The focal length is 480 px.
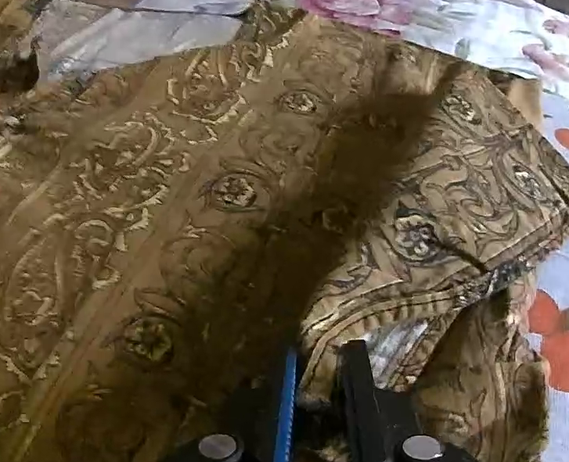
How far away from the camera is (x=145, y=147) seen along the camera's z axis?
0.21 meters

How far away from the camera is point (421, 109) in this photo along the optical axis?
0.23m

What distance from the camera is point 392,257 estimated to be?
0.14 m

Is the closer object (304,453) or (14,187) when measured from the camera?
(304,453)

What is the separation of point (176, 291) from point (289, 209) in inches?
2.12

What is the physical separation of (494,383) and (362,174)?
102 mm

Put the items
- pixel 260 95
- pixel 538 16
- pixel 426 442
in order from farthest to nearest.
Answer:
pixel 538 16
pixel 260 95
pixel 426 442

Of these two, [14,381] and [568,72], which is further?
[568,72]

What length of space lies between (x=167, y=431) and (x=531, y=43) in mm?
1043

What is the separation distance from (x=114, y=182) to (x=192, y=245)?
50 millimetres

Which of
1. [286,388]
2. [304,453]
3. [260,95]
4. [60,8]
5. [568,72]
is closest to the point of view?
[286,388]

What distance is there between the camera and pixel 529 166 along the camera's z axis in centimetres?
18.9

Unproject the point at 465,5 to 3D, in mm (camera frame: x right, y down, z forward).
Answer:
(411, -526, 986)

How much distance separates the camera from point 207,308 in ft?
0.50

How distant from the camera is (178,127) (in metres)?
0.22

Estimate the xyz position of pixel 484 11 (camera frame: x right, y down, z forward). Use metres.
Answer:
(0.454, -0.512, 0.973)

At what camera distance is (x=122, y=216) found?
179 millimetres

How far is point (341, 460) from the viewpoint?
0.12 m

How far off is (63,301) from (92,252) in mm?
22

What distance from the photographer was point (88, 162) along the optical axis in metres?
0.20

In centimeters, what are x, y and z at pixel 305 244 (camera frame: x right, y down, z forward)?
(0.7, 0.5, 17.2)

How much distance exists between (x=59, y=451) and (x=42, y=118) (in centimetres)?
16.5

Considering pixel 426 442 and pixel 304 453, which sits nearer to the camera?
pixel 426 442
